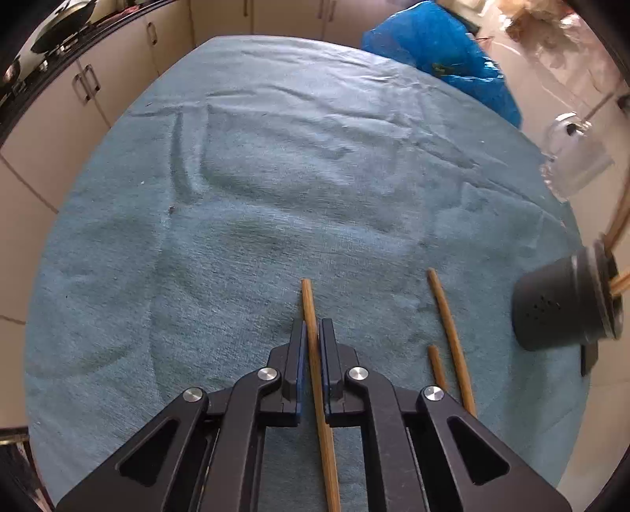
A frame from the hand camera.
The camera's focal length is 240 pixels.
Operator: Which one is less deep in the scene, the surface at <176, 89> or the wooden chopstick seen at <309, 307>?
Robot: wooden chopstick seen at <309, 307>
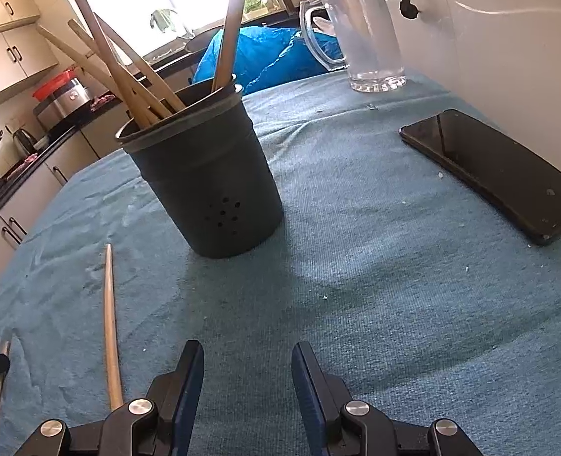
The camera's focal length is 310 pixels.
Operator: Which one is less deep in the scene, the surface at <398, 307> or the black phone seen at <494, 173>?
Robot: surface at <398, 307>
